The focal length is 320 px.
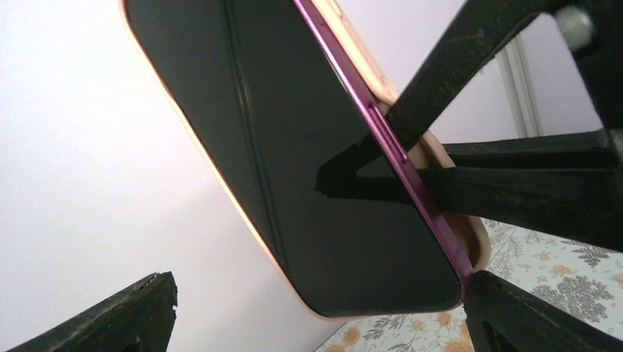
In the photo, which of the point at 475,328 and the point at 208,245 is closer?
the point at 475,328

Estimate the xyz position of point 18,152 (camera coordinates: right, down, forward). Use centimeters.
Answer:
(-28.9, -2.3, 30.9)

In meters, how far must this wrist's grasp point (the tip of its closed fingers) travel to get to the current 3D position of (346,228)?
0.020

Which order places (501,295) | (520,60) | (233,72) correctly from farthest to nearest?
(520,60) → (233,72) → (501,295)

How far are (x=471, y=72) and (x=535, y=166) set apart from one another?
3.6cm

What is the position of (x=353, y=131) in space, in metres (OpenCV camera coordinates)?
(0.011, -0.012, 0.084)

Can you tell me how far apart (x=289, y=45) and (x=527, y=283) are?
484 mm

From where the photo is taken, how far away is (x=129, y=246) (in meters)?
0.368

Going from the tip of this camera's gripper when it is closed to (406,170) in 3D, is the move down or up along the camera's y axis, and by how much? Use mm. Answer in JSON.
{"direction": "up", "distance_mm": 36}

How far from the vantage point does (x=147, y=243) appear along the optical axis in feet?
1.230

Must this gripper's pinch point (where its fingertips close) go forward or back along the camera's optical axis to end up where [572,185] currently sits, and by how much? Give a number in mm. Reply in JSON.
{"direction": "back", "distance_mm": 34}

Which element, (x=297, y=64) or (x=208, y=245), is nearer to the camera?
(x=297, y=64)

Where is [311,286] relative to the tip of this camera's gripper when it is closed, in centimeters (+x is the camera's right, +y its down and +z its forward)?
(-0.2, 0.9, 2.8)

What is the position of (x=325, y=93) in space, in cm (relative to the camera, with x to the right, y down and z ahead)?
(0.3, -2.2, 8.4)

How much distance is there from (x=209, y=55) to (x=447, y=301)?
0.351 feet

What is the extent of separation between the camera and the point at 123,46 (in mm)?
329

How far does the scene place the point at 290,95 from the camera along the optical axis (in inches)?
3.61

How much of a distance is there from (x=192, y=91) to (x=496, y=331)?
4.97 inches

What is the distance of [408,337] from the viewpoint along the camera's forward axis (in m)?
0.444

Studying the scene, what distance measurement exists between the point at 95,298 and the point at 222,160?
13.83 inches

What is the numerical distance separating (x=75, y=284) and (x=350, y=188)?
1.301 feet

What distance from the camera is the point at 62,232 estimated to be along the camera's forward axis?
1.106ft

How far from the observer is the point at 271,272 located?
45.1 cm

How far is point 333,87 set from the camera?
0.268 ft

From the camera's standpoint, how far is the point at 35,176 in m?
0.318

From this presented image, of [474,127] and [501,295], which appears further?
[474,127]

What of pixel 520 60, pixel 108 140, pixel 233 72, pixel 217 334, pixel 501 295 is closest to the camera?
pixel 501 295
